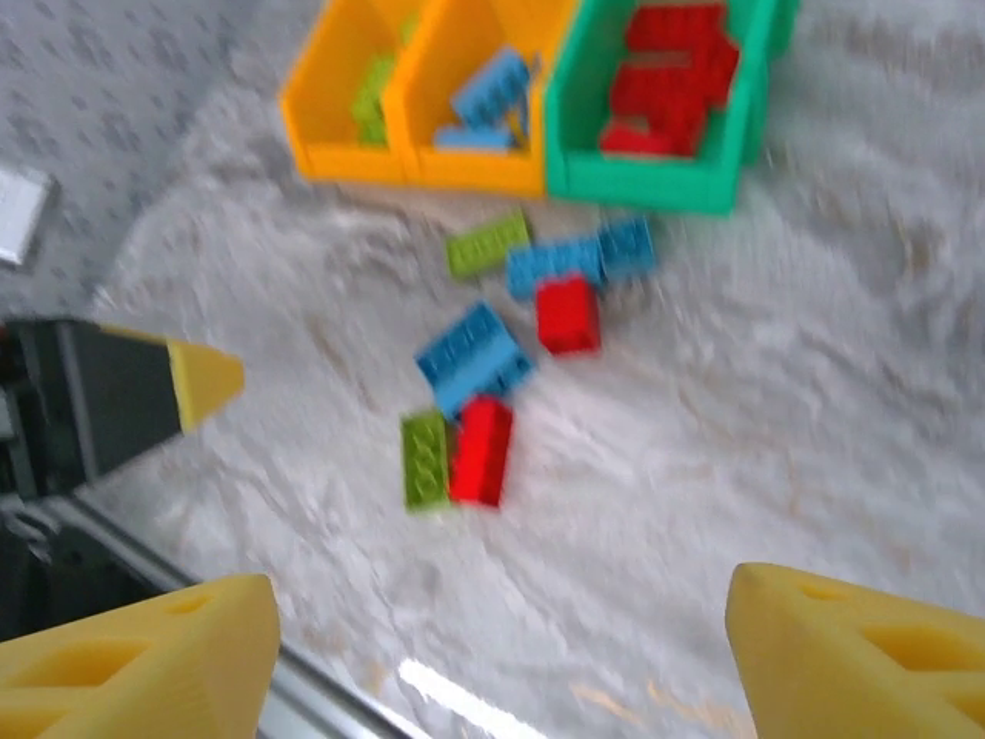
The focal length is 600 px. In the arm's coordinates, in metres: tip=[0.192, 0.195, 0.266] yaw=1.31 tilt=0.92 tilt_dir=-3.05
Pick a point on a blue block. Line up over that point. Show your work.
Blue block: at (627, 242)
Spot straight below the gripper: (705, 613)
Error right in the image ≈ -0.013 m
Error up in the image ≈ 0.217 m
Image right, in the arm's axes = (cos(yaw), sin(yaw)) = (cos(1.31), sin(1.31)) = (0.258, 0.966)
Image up, in the arm's axes = (-sin(yaw), cos(yaw)) = (-0.966, 0.258)
Move = error right × image right + error up × image up = -0.013 × (0.258, 0.966) + 0.217 × (-0.966, 0.258) = (-0.213, 0.043) m
Target = tip + move = (0.192, 0.195) + (-0.213, 0.043) = (-0.021, 0.238) m
Distance to move = √((-0.213)² + 0.043²) = 0.217 m
Lined up before moving (within 0.02 m)? 0.217 ≥ 0.02, so no
